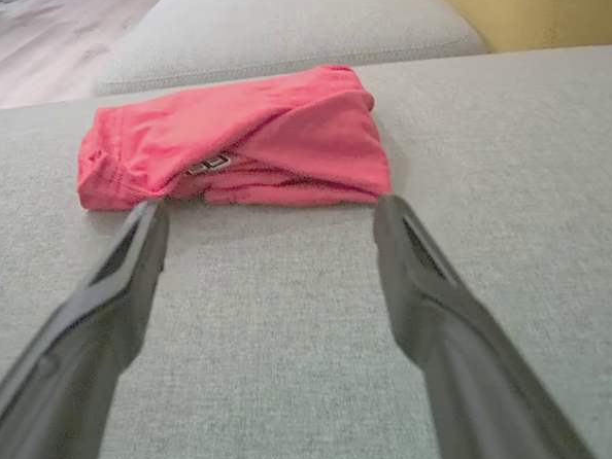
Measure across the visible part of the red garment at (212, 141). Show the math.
True size ≈ 17.0 cm
Endpoints: (80, 149), (377, 132)
Size in the image = √((377 − 80)² + (149 − 132)²) = 297 px
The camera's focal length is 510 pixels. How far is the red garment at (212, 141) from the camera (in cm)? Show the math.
Distance = focal length × true size ÷ size in the image = 510 × 17.0 ÷ 297 = 29.2 cm
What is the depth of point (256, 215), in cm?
27.8
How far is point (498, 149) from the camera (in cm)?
30.8
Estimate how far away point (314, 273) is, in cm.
23.9
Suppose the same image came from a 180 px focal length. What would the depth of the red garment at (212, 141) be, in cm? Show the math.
Distance = focal length × true size ÷ size in the image = 180 × 17.0 ÷ 297 = 10.3 cm
